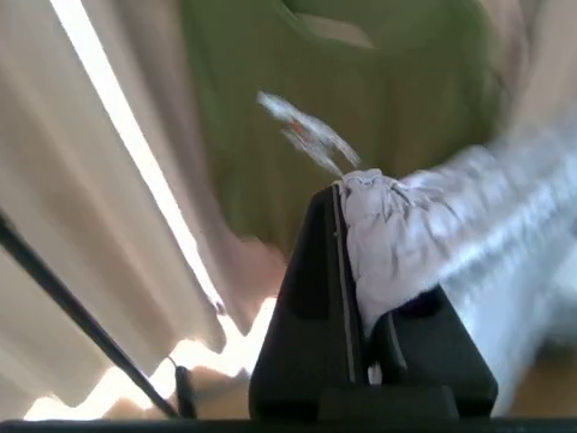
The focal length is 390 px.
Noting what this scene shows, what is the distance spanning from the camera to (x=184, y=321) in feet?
3.328

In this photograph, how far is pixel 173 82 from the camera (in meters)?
0.601

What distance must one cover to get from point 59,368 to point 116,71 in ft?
2.441

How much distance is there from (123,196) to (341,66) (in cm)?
47.0

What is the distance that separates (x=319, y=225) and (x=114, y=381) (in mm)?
1181

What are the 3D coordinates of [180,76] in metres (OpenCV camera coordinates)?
(-0.160, -0.210, 0.605)

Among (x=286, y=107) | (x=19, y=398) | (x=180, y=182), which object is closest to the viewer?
(x=286, y=107)

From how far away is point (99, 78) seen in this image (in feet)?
1.834

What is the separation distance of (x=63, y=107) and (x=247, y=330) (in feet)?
2.275

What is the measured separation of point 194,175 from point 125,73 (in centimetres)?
20.0

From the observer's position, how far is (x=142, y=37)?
1.759 ft

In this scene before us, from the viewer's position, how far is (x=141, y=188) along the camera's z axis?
0.691m

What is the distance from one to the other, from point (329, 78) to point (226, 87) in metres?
0.180

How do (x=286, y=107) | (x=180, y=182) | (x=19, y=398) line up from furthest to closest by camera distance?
(x=19, y=398) > (x=180, y=182) > (x=286, y=107)

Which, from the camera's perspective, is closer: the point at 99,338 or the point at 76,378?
the point at 99,338

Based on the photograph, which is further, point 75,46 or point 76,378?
point 76,378

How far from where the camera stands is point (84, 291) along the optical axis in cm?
81.9

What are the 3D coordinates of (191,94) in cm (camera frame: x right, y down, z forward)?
(-14.9, -19.0, 62.4)

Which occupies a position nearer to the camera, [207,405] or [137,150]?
[137,150]

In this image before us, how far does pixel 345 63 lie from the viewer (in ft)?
1.400

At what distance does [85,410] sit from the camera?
1.069 metres

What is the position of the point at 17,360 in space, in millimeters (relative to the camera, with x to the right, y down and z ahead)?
(-569, 303, 871)

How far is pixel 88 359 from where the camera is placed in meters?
0.997
